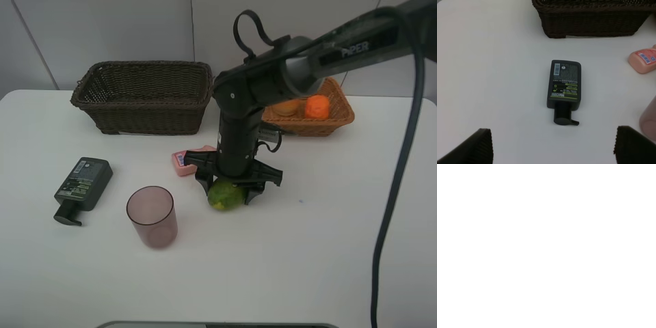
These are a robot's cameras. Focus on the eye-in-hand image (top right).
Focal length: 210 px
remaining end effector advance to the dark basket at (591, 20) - 38.8 centimetres.
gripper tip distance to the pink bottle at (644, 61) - 38.6 centimetres.
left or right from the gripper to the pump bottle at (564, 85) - Right.
